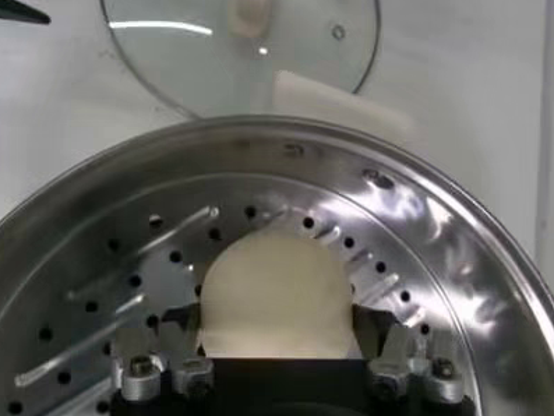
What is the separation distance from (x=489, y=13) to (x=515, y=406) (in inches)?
18.28

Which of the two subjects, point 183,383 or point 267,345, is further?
point 267,345

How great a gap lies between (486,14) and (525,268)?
1.392 feet

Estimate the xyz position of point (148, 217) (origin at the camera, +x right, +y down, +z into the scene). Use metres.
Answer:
(-0.069, 0.005, 0.243)

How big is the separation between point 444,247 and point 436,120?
286 millimetres

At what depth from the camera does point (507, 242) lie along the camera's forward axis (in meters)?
0.213

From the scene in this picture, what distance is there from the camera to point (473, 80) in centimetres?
50.9

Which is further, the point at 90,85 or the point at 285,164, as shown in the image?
the point at 90,85

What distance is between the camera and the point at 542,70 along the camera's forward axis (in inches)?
21.23

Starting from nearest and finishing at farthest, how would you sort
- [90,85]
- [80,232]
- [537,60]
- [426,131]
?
1. [80,232]
2. [90,85]
3. [426,131]
4. [537,60]

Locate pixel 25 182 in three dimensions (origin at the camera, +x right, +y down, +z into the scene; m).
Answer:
(-0.212, -0.022, 0.373)

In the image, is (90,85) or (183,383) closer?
(183,383)

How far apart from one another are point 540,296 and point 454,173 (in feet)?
0.933

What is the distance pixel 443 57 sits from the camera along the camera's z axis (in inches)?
19.80

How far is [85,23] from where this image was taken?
1.354 feet

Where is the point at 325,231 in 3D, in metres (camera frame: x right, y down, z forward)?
(0.028, 0.014, 0.273)

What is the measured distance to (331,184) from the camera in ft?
0.869

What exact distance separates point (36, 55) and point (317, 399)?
1.294 ft

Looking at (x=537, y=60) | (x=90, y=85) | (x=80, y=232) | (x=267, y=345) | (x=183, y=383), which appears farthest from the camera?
(x=537, y=60)

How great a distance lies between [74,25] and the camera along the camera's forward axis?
0.409 metres

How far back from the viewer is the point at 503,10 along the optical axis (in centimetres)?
54.1

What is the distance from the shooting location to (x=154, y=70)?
41.5 cm

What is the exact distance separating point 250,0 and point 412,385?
0.353 m
